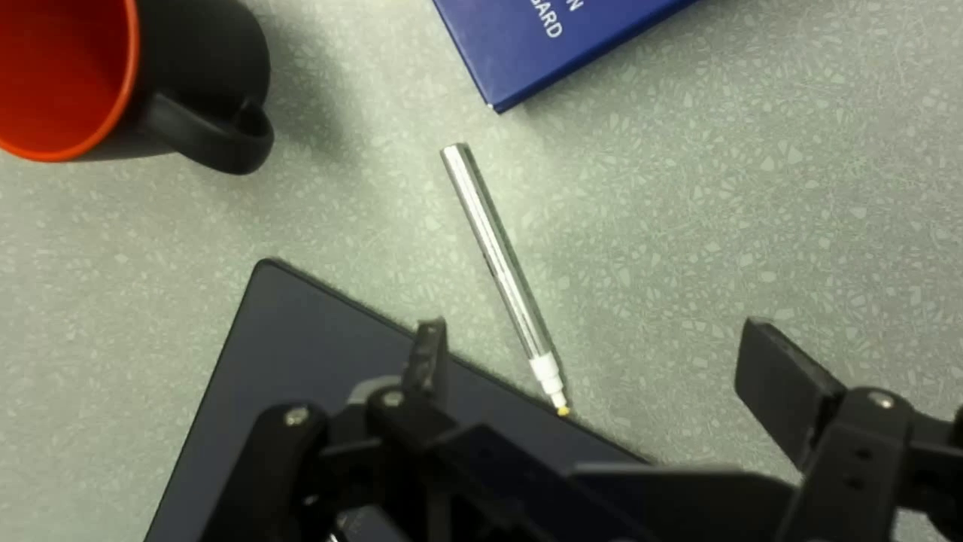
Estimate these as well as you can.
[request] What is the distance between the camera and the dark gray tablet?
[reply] About 273 mm from the camera.
